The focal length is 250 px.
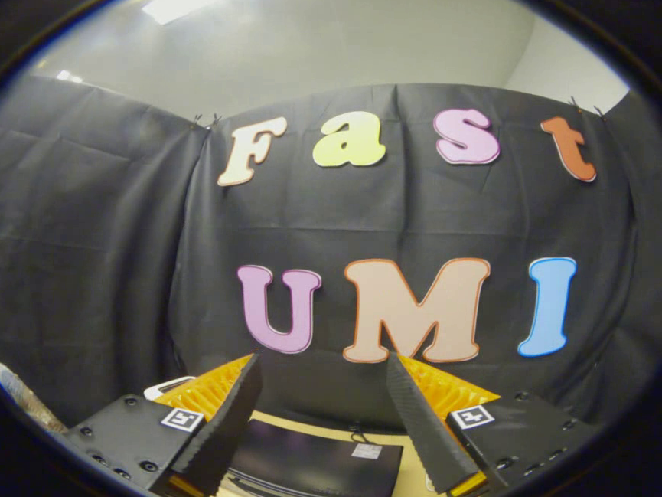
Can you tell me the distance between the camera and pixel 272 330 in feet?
2.281

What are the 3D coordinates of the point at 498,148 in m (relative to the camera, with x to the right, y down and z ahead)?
(0.485, -0.340, 0.553)

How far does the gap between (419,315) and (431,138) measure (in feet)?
1.851

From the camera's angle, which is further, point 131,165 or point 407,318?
point 131,165

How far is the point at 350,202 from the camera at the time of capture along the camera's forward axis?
673 mm

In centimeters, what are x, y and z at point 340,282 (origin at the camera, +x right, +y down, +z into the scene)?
(2.3, 10.0, 63.2)

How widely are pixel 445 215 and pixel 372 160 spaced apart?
0.278 m

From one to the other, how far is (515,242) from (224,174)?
3.270 feet

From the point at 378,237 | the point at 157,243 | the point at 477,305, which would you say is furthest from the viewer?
the point at 157,243

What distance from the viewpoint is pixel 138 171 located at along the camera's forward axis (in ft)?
2.323

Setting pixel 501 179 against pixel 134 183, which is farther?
pixel 134 183

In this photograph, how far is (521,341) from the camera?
452 mm

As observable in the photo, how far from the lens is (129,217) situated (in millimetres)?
680

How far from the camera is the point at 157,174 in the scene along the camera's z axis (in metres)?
0.784

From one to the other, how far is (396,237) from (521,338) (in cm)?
45.3

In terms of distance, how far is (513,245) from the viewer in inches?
19.88

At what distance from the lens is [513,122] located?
53.7 cm

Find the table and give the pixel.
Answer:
[404,492]
